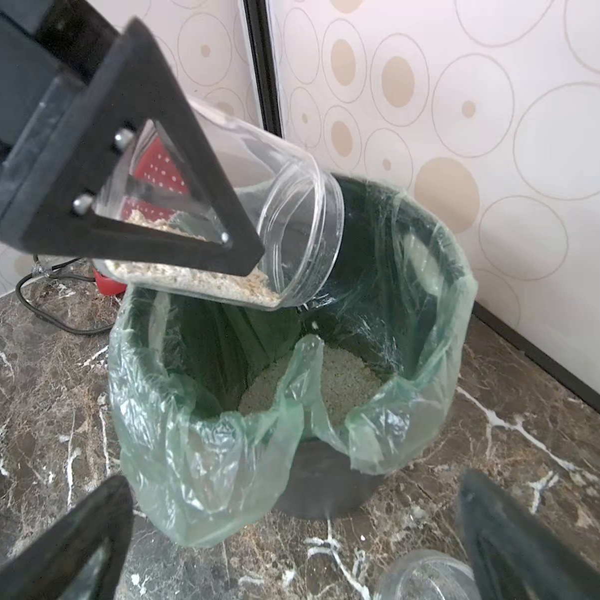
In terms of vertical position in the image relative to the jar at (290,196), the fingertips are further down.
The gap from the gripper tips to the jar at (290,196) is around 4 in.
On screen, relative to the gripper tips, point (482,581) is lower.
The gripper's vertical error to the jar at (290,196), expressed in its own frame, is 2 in up.
